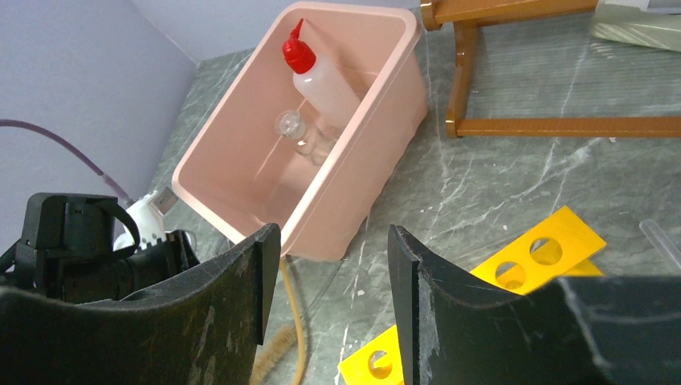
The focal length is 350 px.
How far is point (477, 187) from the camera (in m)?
0.397
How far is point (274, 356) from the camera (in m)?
0.432
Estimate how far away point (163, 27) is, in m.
0.741
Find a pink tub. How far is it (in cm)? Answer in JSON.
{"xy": [246, 182], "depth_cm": 50.2}
